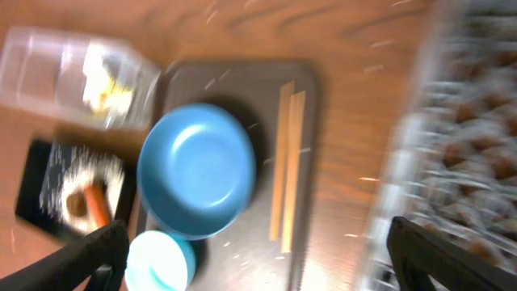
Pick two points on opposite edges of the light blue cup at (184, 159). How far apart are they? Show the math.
Real span: about 20.0 cm
Opposite edges: (153, 128), (239, 214)
Apparent span = sqrt((239 - 153)^2 + (214 - 128)^2) = 122 px
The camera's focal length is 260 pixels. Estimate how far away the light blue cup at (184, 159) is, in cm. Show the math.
Depth = focal length * real span / apparent span = 260 * 20.0 / 122 = 42.6 cm
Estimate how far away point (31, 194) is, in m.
0.572
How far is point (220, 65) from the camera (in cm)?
45.9
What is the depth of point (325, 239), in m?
0.381
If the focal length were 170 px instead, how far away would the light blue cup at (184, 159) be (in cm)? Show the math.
Depth = focal length * real span / apparent span = 170 * 20.0 / 122 = 27.9 cm
